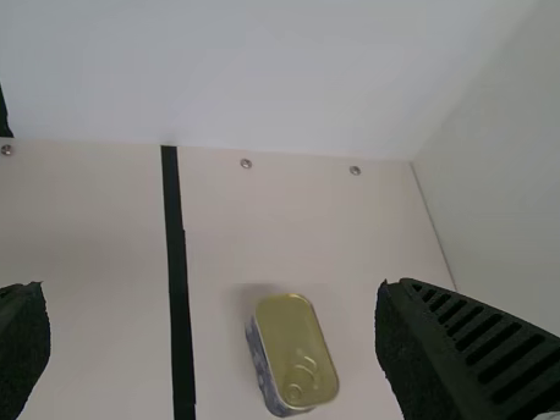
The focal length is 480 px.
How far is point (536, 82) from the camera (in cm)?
44.0
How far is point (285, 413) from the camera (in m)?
0.410
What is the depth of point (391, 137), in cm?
58.1
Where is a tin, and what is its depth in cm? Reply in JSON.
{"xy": [297, 347], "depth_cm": 41.0}
